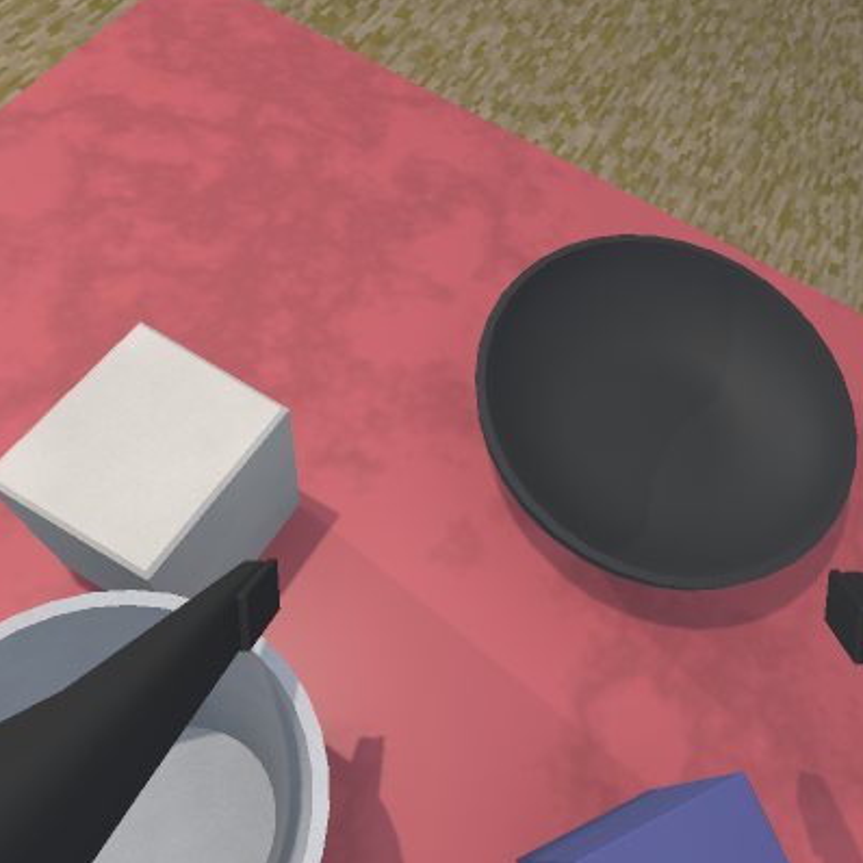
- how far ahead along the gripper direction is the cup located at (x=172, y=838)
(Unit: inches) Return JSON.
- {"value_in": 1.8}
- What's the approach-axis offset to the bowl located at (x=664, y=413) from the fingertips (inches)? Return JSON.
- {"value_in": 6.5}
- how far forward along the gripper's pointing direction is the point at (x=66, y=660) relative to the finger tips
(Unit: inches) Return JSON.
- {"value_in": 0.6}
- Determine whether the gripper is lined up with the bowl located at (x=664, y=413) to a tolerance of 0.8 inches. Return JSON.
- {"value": false}
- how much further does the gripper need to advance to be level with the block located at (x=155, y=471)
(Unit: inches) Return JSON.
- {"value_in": 1.9}
